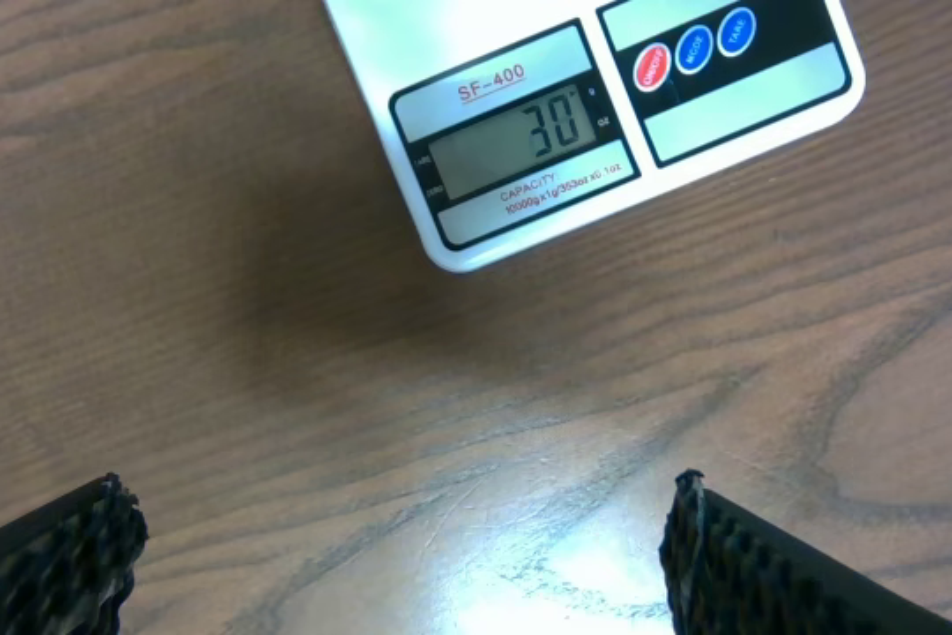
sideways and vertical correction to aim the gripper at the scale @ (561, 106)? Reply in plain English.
5.1 centimeters to the right and 5.2 centimeters up.
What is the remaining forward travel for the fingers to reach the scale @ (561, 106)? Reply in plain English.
Approximately 12.6 centimeters.
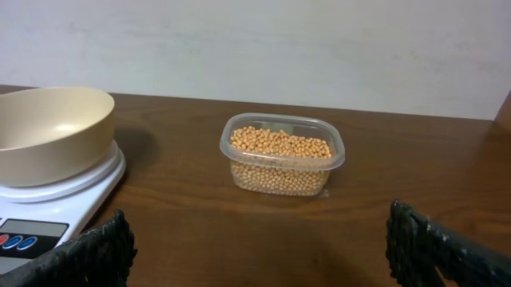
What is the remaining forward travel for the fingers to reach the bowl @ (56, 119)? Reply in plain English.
Approximately 27.6 centimeters.
